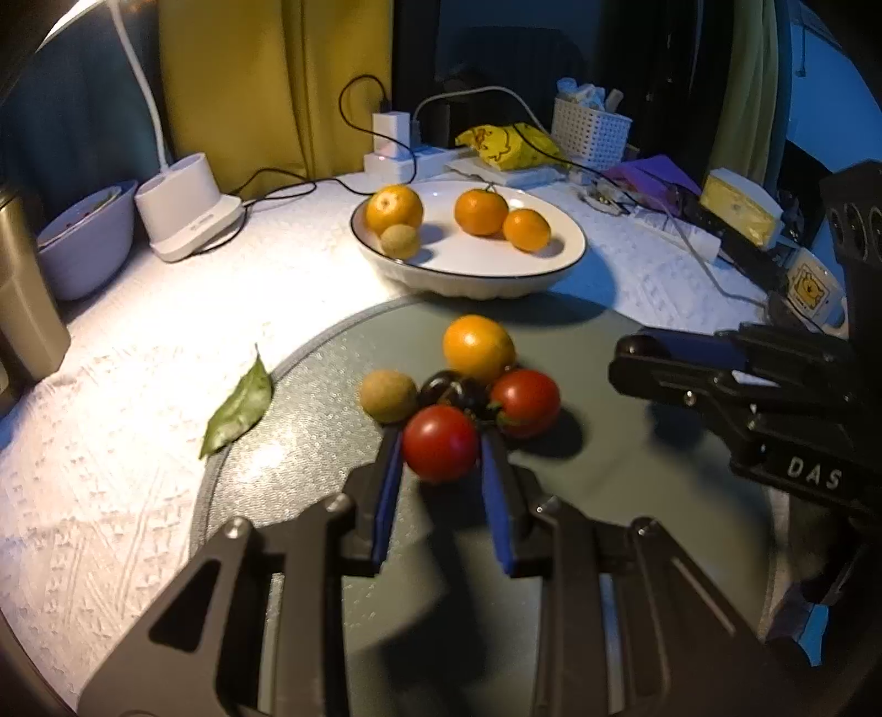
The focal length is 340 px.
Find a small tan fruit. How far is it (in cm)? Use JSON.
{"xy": [387, 394], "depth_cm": 13.8}
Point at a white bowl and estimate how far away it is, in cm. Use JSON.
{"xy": [455, 262], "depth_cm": 23.2}
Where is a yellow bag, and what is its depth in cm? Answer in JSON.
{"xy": [500, 148], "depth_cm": 34.2}
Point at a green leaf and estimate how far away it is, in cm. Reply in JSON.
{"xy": [246, 404], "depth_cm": 14.9}
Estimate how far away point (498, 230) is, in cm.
25.4
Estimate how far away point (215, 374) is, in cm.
16.2
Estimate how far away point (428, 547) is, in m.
0.12
